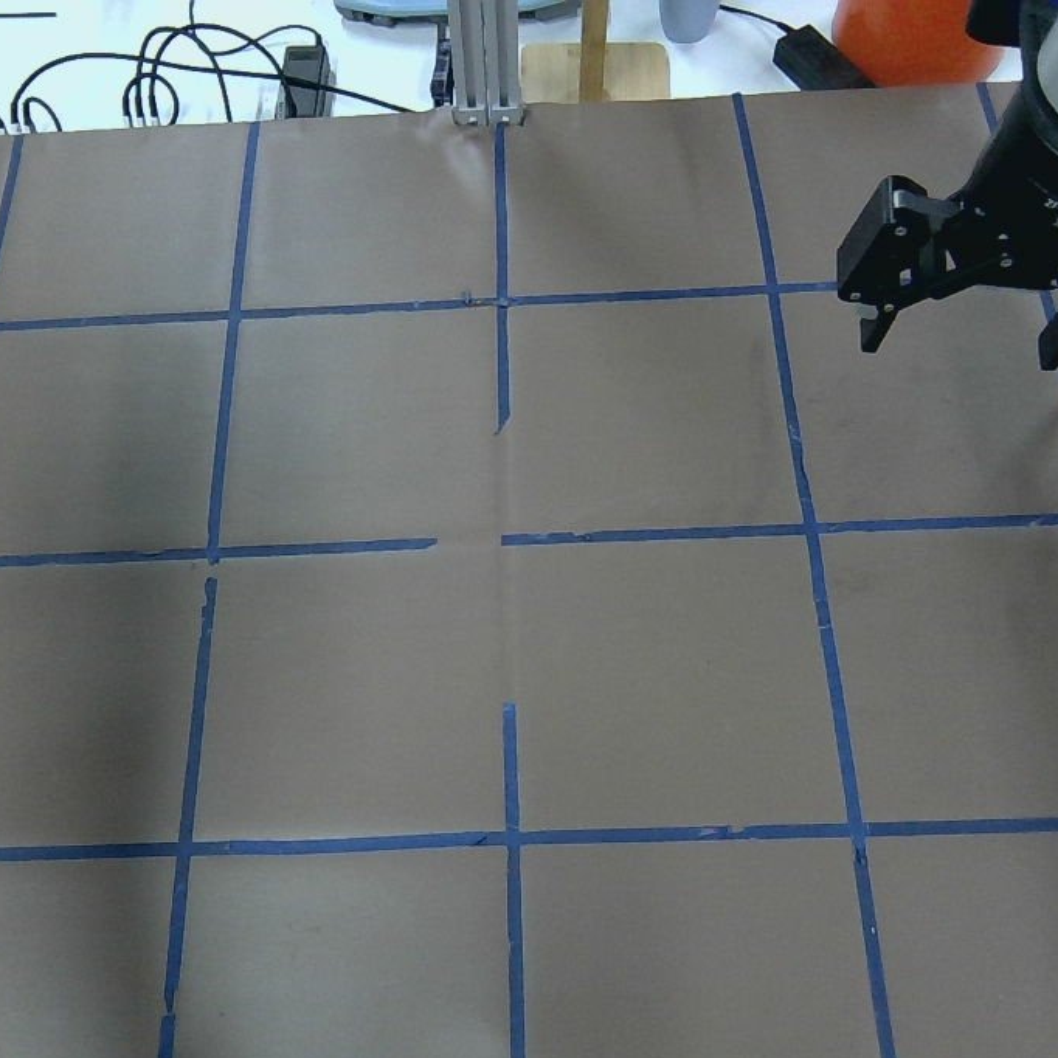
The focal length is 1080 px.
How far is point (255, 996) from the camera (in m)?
0.75
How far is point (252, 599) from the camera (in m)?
0.87
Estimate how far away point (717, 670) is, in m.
0.83
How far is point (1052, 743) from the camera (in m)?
0.80
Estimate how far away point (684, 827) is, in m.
0.78
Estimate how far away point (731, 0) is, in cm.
122.0
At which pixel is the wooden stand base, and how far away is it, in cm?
(598, 69), 114.4 cm
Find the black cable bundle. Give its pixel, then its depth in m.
(297, 65), 1.204 m
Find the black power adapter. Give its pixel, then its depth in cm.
(813, 62), 115.4 cm
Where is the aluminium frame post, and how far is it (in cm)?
(484, 34), 97.0 cm
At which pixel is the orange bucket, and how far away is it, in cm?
(892, 42), 110.2 cm
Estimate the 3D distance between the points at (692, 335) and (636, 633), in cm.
28.5
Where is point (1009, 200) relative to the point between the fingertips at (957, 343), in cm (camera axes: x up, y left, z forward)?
3.2, 3.5, -12.8
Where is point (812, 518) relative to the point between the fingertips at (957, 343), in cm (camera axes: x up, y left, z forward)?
-8.1, -1.7, 30.7
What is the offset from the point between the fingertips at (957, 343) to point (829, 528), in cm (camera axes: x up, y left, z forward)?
-8.8, -3.0, 30.4
